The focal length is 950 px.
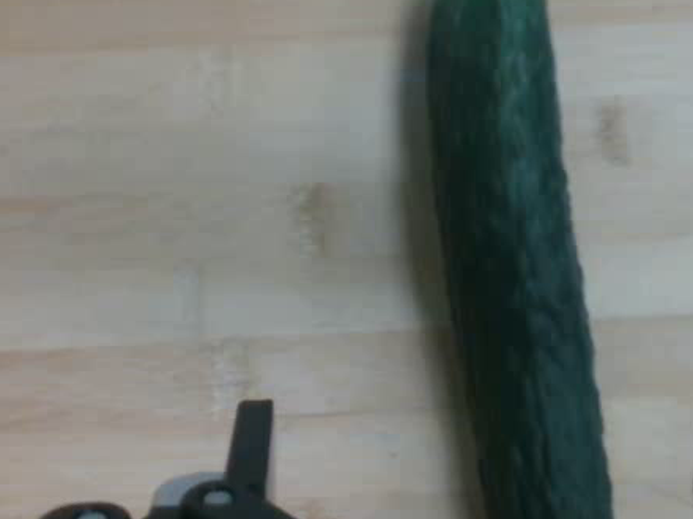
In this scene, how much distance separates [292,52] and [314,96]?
1.7 centimetres

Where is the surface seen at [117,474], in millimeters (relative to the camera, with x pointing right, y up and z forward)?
(-68, -64, 284)

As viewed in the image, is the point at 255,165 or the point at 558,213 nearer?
the point at 558,213

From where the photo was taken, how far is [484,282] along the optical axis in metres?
0.27

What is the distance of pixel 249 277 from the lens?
297mm

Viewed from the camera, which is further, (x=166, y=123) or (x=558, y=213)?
(x=166, y=123)

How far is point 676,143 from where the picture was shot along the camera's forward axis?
31.2 centimetres

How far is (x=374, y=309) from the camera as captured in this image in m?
0.30

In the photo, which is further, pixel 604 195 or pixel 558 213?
pixel 604 195

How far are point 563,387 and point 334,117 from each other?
113 mm

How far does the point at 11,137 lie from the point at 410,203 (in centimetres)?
12.8

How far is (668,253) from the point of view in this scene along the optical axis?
0.30 meters

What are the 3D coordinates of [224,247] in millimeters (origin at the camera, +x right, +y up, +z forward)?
(-38, 4, 298)

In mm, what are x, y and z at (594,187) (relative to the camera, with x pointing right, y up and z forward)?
(79, 23, 308)

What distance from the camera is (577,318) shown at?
0.863ft

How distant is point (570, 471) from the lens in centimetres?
25.5

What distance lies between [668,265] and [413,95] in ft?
0.32

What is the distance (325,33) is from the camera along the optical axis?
0.31m

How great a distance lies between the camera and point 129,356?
0.29m

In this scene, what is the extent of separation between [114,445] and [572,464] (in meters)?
0.13

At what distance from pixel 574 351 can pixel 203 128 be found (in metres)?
0.13
